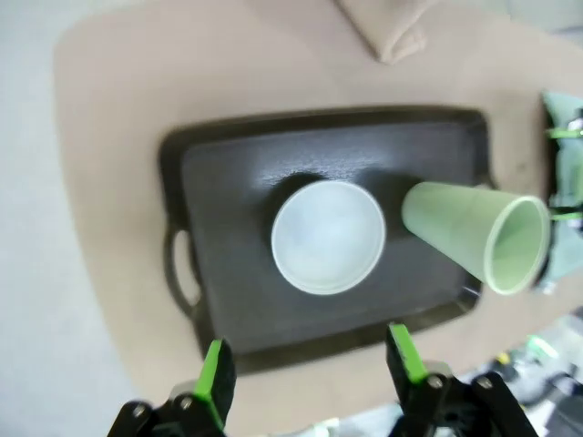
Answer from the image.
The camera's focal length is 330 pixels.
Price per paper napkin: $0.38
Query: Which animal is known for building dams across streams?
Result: The beaver
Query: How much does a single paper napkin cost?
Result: $0.38
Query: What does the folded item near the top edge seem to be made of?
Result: Some kind of soft fabric
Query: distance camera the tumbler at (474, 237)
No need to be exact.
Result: The tumbler at (474, 237) sits about 258 mm away.
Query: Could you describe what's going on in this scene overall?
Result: A dark tray with handles sits on a beige surface, holding a round white bowl, with a light green cup lying on its side over the tray's edge. Black gripper fingers with bright green parts reach in from the bottom, and more equipment is visible at the right.
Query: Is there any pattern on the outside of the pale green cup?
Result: No, the outside of the cup looks plain, with no obvious pattern.
